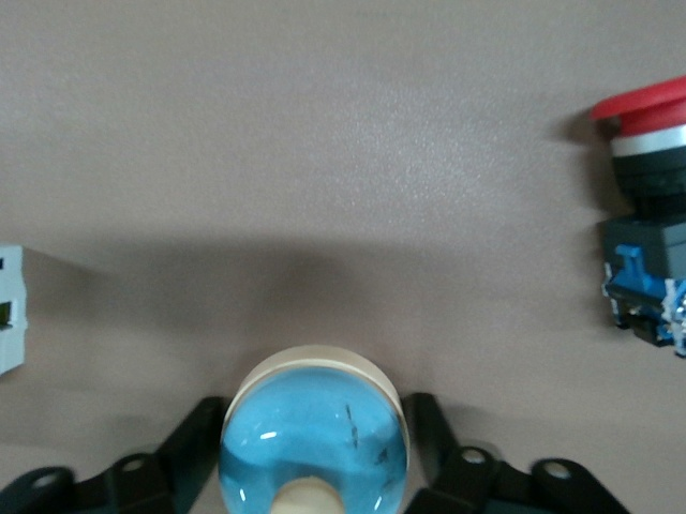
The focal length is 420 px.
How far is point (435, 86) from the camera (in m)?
0.134
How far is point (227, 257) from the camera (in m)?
0.140
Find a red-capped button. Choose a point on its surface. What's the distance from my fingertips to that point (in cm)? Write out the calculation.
Where the fingertips would meet: pixel (318, 409), depth ≈ 16.4 cm
Red-capped button: pixel (654, 107), depth ≈ 11.0 cm
Forward = object depth - fingertip depth = 11.0 - 16.4 = -5.4 cm
Right of the fingertips ≈ 9.4 cm
Down from the fingertips ≈ -10.0 cm
Distance = √(forward² + right² + down²) = √((-5.4)² + 9.4² + (-10.0)²) = 14.7 cm
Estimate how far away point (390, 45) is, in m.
0.132
